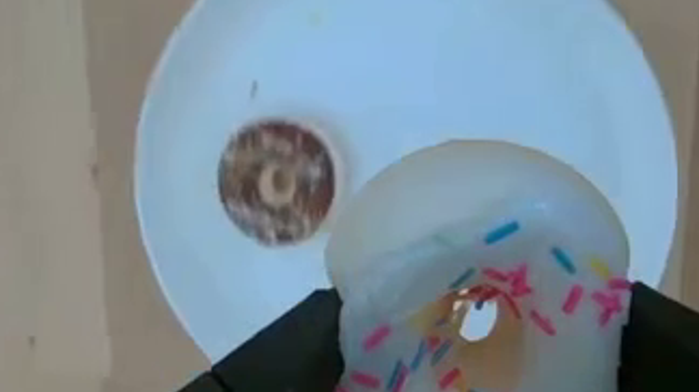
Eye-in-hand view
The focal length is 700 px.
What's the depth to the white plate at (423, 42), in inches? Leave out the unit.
10.1
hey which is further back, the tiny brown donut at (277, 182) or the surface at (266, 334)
tiny brown donut at (277, 182)
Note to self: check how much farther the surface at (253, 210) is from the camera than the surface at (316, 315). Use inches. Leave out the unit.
6.7
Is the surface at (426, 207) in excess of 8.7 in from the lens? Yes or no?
No
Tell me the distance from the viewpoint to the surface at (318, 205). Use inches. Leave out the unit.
10.1
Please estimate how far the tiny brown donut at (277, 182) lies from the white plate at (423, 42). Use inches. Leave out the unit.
2.9
